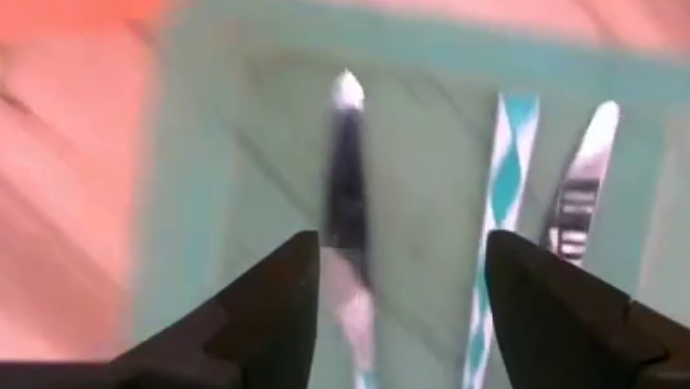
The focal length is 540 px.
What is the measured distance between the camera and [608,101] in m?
0.20

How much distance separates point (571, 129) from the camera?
206mm

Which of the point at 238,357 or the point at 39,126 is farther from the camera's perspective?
the point at 39,126

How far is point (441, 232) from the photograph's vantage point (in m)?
0.21

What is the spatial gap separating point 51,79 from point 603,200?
8.61 inches

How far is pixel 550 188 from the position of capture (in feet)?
0.69

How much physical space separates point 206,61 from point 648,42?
0.17 meters

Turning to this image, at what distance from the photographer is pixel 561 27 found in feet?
0.66

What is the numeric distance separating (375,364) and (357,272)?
39 mm

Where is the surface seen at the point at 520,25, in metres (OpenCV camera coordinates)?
(0.066, -0.064, 0.201)

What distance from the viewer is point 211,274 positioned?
0.22m

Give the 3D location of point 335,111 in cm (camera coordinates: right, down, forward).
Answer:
(-0.3, -3.2, 20.6)

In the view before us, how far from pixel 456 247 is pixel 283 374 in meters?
0.15

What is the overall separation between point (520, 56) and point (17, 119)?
0.638 ft

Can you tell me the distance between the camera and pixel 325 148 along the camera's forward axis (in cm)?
20.9

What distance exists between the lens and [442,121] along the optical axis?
207mm

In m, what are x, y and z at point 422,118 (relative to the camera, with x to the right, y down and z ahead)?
(0.030, -0.029, 0.207)

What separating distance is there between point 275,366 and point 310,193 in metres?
0.14

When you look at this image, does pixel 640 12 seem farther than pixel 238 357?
Yes

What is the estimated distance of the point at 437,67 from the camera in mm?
204
